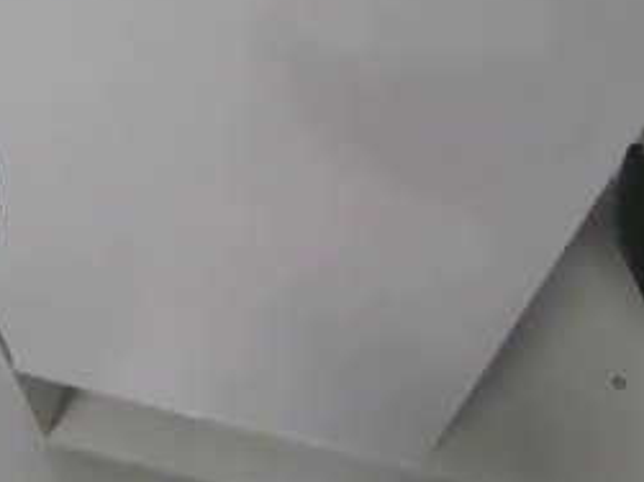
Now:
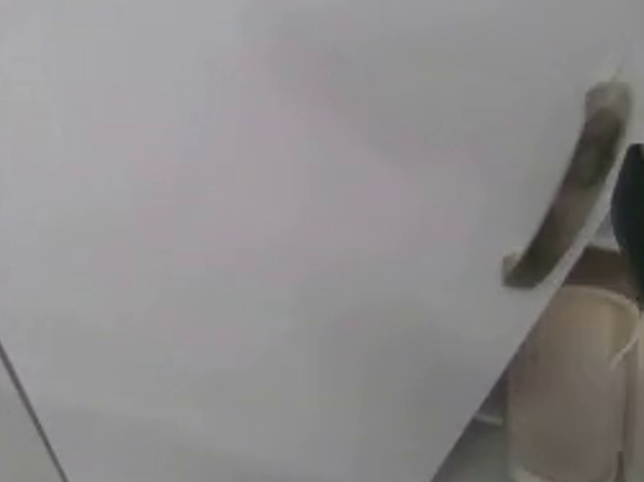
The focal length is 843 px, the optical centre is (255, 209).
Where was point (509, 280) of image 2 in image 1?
out of view
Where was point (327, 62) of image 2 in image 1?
out of view
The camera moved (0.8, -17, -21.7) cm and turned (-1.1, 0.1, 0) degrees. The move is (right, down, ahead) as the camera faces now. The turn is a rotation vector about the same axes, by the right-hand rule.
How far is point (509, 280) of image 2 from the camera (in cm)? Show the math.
Match in image 1: out of view, so can't triangulate
Depth by eye ≈ 32.7 cm
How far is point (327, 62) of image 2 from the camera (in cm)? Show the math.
Match in image 1: out of view, so can't triangulate
Depth by eye ≈ 26.0 cm
